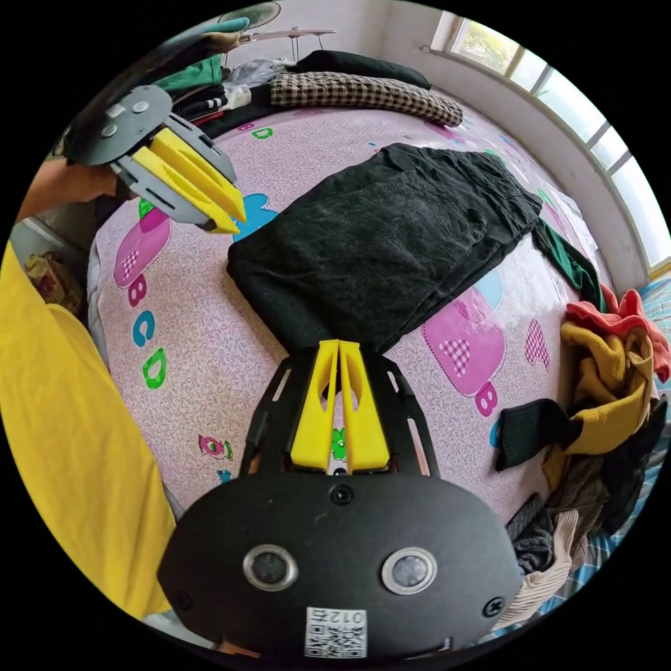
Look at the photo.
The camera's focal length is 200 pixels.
Prompt: For the surface at column 477, row 338 and the surface at column 326, row 237, which is farther from the camera?
Response: surface at column 477, row 338

Prompt: Is the surface at column 246, row 262 less than 0.1 metres from the camera? Return a boolean.
Response: False

Prompt: Please tell me the depth of the surface at column 421, row 334 as seen from the camera. Answer in m. No need to be exact. Leave out the unit.
Response: 0.21

Prompt: I'd like the distance from the camera to the surface at column 238, row 247. Answer in m. No need to be exact. Leave out the unit.
Response: 0.19

Prompt: For this image, determine the depth of the surface at column 179, row 356. Answer in m. No need to be exact. Leave out the unit.
Response: 0.18

